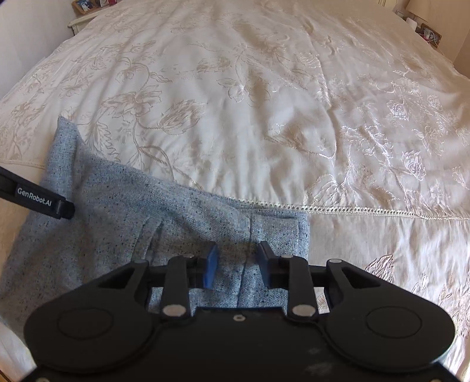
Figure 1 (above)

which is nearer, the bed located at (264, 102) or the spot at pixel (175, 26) bed located at (264, 102)
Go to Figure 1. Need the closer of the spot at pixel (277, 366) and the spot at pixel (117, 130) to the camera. spot at pixel (277, 366)
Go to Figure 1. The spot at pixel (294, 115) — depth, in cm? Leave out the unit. 28
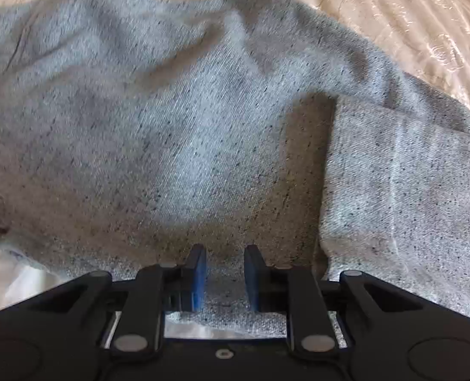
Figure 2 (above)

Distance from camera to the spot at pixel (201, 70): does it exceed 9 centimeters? Yes
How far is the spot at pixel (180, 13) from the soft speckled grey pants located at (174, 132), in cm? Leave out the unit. 12
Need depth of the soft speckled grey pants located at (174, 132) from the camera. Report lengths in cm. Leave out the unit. 19
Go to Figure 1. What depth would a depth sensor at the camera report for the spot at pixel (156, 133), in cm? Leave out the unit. 26
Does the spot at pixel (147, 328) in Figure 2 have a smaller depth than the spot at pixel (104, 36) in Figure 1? Yes
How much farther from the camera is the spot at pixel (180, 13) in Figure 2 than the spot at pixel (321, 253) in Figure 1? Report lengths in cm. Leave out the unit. 4
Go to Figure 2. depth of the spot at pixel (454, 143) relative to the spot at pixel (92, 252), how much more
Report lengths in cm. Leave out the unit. 5
